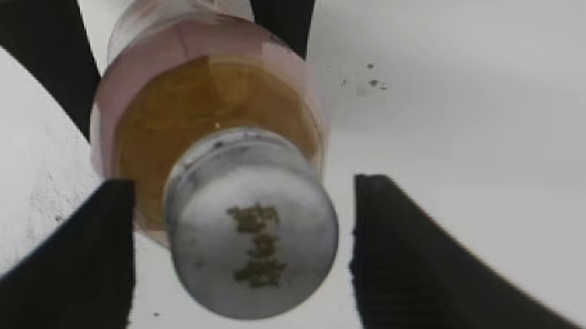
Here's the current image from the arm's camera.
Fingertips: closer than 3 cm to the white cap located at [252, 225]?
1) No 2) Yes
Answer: 2
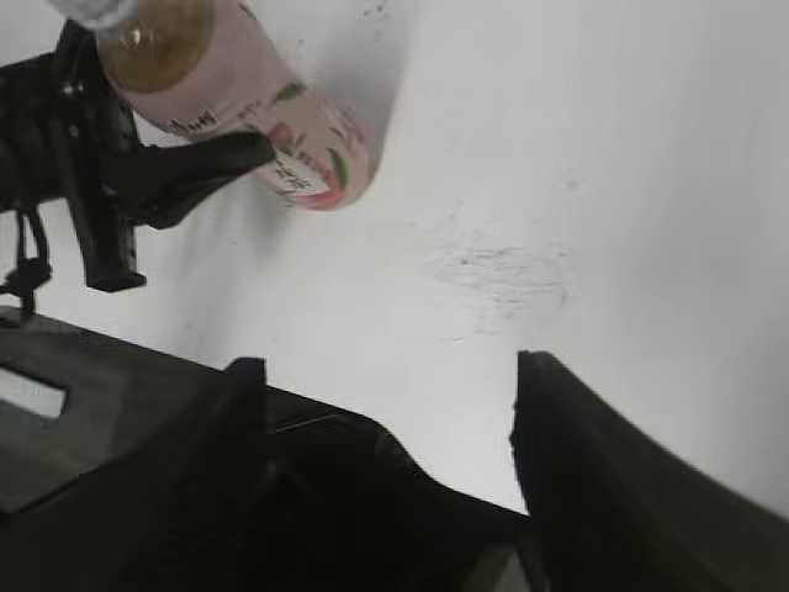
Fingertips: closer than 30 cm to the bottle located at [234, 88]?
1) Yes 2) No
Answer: 1
